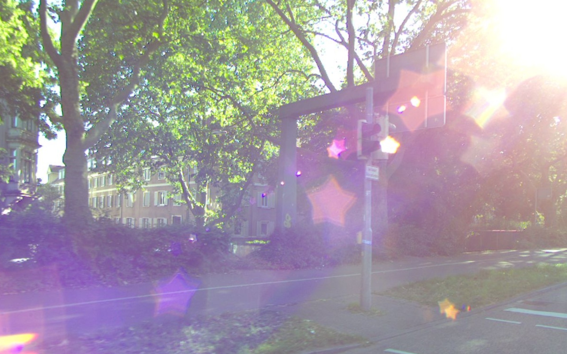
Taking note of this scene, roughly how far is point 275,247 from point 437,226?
954 cm

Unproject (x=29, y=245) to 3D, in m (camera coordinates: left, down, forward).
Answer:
(4.82, 1.24, 8.27)

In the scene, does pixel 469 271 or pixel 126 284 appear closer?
pixel 126 284

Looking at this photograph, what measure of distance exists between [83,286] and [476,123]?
59.4 ft

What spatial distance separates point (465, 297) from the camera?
30.3 ft

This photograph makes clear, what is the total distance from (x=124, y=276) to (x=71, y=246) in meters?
1.28

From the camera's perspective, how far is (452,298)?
362 inches

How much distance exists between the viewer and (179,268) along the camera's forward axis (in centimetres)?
1029

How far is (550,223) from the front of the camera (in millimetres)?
33252

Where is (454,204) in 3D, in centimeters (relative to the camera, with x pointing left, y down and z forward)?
(-721, 118, 2105)

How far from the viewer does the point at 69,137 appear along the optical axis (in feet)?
29.9

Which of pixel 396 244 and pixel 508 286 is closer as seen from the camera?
pixel 508 286

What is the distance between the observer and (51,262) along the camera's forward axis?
27.9 ft

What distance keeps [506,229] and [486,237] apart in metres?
1.18

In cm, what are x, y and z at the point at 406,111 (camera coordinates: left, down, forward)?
(-297, -153, 1221)

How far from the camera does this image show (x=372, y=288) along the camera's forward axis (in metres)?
9.64

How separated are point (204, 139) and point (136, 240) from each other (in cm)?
2005

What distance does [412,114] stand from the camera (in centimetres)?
1211

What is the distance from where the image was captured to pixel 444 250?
2006 cm

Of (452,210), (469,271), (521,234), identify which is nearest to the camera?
(469,271)

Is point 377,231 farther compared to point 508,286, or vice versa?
point 377,231

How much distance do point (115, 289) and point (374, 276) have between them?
6.40 metres

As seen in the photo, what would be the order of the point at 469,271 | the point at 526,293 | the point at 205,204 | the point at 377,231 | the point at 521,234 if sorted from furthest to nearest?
the point at 205,204 > the point at 521,234 > the point at 377,231 > the point at 469,271 > the point at 526,293
